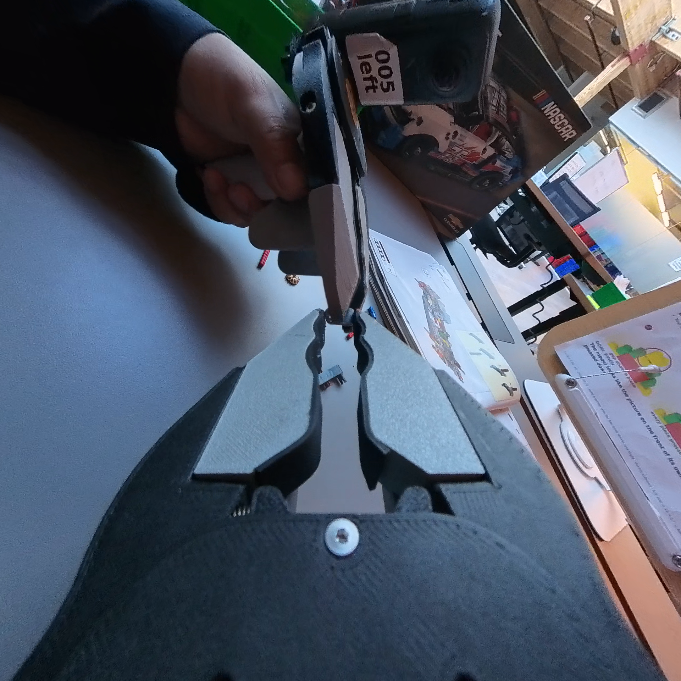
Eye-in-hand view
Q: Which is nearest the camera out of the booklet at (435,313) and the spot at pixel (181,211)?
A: The spot at pixel (181,211) is nearer.
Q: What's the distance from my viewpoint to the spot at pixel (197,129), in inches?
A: Around 7.1 in.
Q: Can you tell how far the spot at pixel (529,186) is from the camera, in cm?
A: Roughly 162.8 cm.
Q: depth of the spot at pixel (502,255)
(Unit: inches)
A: Looks like 88.3 in.
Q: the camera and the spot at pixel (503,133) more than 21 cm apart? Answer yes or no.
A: Yes.
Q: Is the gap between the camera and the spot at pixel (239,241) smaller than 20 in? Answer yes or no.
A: Yes.
